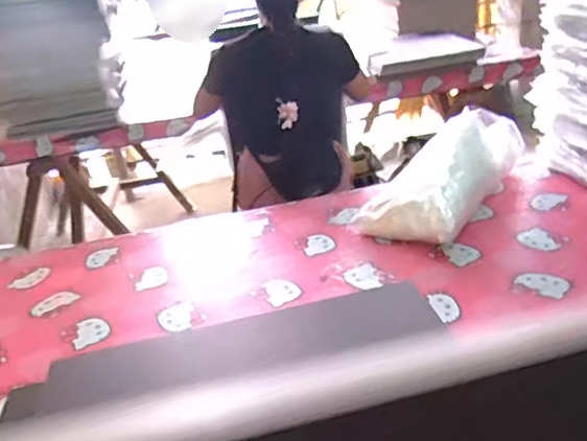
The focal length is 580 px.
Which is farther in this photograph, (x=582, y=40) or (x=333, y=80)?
(x=333, y=80)

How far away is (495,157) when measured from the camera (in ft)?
3.726

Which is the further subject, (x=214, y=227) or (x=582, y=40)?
(x=214, y=227)

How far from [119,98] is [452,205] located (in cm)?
142.9

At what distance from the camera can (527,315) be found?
2.768 ft

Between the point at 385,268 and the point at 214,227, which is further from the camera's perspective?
the point at 214,227

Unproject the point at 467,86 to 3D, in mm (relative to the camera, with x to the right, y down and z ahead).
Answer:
(645, -498, 2162)

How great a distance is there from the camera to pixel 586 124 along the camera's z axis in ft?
3.580

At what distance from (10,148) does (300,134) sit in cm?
106.5

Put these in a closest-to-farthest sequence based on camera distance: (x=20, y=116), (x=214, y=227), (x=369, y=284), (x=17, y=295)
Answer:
(x=369, y=284) < (x=17, y=295) < (x=214, y=227) < (x=20, y=116)

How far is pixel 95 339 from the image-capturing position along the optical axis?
3.061ft

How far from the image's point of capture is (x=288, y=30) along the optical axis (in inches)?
60.40

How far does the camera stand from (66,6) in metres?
1.856

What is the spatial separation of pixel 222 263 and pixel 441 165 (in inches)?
17.74

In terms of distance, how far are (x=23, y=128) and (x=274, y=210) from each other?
1.170 meters

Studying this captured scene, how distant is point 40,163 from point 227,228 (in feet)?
3.885

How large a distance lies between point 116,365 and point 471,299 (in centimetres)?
52.7

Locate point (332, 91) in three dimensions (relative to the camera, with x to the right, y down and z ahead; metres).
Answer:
(0.112, -0.369, 1.667)

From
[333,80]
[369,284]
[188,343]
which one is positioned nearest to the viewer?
[188,343]

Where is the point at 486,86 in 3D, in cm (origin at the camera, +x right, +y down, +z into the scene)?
(71.7, -49.9, 216.9)

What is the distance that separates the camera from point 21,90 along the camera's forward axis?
200.3 cm

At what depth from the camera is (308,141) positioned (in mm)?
1660

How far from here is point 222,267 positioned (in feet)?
3.554
